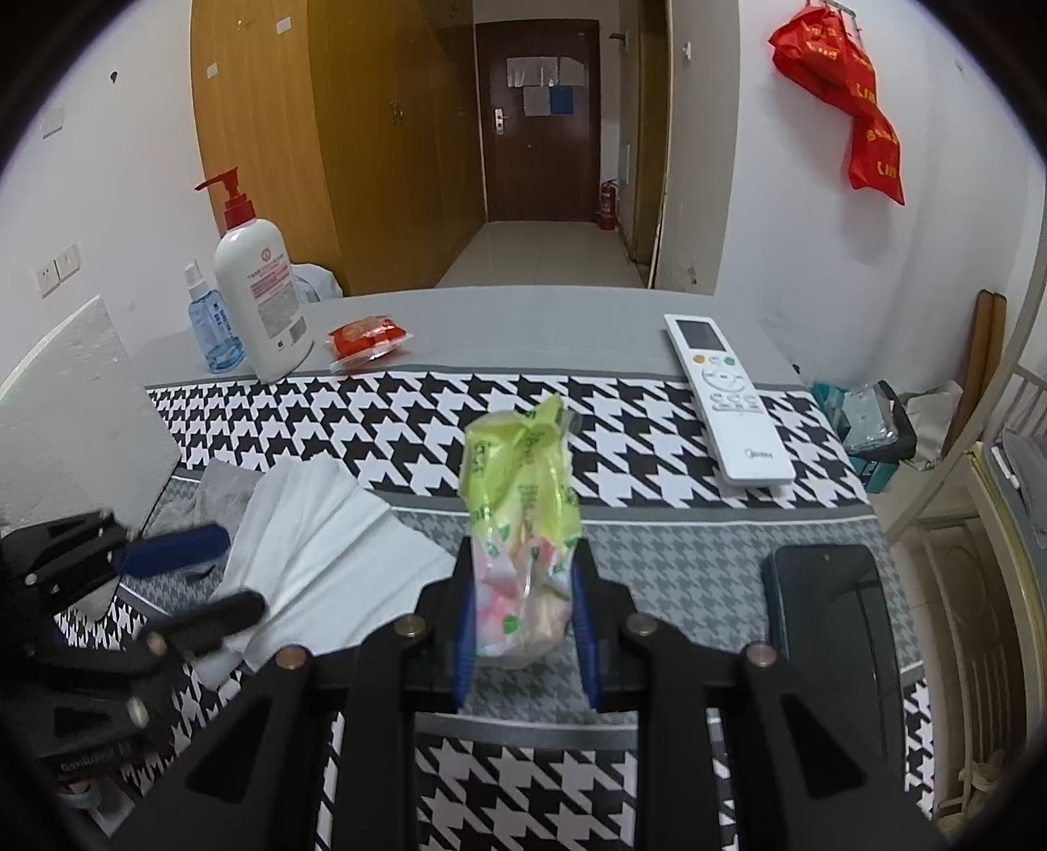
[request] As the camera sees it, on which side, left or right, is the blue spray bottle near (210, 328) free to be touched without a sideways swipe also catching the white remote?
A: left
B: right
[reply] A
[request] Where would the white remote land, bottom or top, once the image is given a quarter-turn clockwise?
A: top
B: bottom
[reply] B
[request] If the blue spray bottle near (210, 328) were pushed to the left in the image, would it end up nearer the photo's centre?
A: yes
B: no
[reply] B
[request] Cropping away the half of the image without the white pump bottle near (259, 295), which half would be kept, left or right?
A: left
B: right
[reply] A
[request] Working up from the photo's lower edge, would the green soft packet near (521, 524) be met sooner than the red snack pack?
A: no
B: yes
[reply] B
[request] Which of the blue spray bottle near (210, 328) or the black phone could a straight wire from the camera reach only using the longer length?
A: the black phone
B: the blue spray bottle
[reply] B
